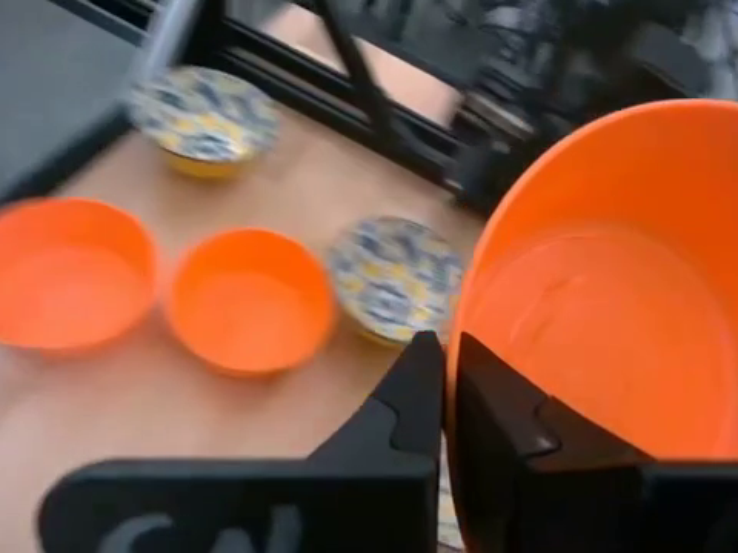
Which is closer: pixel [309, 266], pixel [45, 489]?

pixel [45, 489]

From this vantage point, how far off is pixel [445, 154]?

57.0 centimeters

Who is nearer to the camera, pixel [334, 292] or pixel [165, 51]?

pixel [334, 292]

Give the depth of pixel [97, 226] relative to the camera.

38.6 centimeters

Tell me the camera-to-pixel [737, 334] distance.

14.3 centimeters

